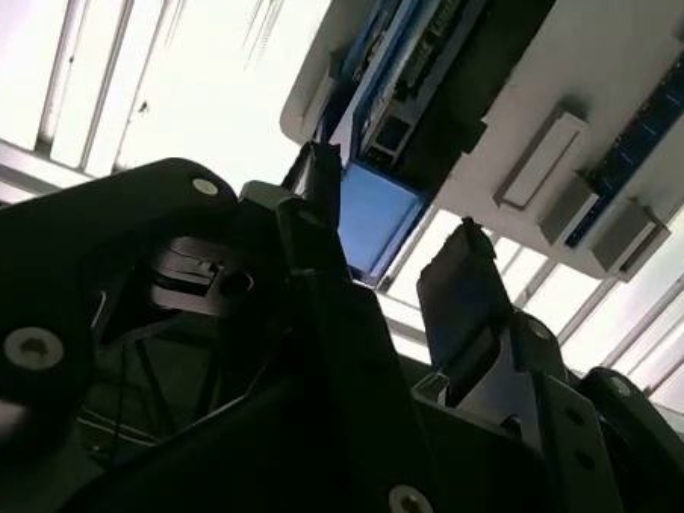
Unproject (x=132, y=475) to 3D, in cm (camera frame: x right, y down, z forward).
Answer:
(-2.2, 2.3, 6.3)

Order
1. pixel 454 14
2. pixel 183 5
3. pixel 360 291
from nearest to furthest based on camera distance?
1. pixel 360 291
2. pixel 454 14
3. pixel 183 5

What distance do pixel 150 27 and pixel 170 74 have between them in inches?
0.90

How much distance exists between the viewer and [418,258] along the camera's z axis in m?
0.35

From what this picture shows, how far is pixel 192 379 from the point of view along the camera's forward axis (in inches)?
55.41

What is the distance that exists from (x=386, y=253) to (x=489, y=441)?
7.5 cm

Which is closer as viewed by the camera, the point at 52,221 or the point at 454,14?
the point at 52,221

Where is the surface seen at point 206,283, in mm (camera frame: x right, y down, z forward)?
(-24, 5, 105)

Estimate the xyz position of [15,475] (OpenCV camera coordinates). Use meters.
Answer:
(-0.033, 0.022, 0.062)

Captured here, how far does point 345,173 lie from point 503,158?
6.96 inches

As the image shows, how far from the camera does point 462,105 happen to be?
141 millimetres

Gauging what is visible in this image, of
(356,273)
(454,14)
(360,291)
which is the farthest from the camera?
(356,273)

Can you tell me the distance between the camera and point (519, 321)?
0.12 metres

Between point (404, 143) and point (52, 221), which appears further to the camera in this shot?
point (404, 143)

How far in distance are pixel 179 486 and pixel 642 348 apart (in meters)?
0.38

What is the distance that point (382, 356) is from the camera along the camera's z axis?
0.08 m

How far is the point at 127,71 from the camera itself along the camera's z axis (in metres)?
0.29

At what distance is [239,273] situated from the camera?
10.7 centimetres

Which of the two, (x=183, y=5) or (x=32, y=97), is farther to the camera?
(x=32, y=97)

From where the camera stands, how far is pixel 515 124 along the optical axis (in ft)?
0.96

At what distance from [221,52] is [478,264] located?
201mm

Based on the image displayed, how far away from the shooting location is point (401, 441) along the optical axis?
0.233 ft

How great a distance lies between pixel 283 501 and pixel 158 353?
138.7 cm
